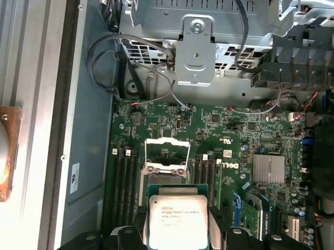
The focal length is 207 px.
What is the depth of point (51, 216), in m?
0.172
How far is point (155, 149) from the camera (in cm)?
32.5
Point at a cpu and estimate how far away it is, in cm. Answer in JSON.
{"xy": [177, 221], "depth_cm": 14.6}
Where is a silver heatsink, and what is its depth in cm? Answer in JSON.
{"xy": [268, 169], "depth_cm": 31.1}
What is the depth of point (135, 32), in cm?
25.6
